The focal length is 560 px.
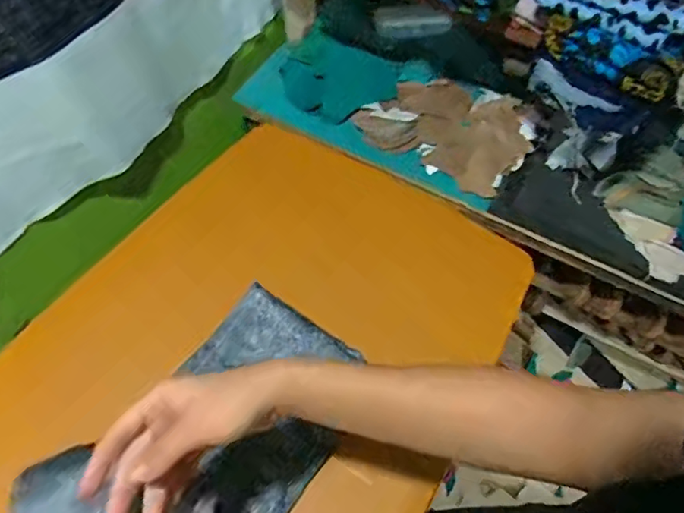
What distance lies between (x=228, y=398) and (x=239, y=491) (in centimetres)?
21.4

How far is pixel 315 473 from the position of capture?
1.905 feet

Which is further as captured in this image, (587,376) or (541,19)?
(587,376)

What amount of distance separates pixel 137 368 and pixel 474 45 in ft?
2.802

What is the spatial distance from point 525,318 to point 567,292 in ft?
1.279

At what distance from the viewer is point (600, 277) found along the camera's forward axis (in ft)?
2.939

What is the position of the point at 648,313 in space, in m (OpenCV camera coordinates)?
(0.562, 0.103, 0.987)

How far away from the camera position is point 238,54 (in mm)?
1136

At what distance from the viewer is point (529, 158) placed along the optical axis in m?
0.950

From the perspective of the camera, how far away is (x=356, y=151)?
3.249 feet

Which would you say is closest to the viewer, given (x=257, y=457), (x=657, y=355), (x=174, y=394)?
(x=174, y=394)

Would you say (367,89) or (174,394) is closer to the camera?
(174,394)

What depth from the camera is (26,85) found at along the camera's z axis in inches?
29.97

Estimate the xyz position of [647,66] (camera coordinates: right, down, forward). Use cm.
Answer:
(37.7, -23.4, 65.3)

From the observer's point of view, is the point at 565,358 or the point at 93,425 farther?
the point at 565,358

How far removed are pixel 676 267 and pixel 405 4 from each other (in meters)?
0.714

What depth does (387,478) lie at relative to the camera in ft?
1.888

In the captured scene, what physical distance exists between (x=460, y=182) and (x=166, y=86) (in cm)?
52.9

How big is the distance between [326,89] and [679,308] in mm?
722

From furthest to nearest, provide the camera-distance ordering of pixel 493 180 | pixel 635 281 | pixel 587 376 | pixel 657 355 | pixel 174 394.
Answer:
pixel 587 376 → pixel 657 355 → pixel 493 180 → pixel 635 281 → pixel 174 394

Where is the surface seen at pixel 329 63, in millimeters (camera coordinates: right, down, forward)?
(-21, -371, 1059)

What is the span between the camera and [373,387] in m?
0.390

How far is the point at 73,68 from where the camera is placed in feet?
2.649
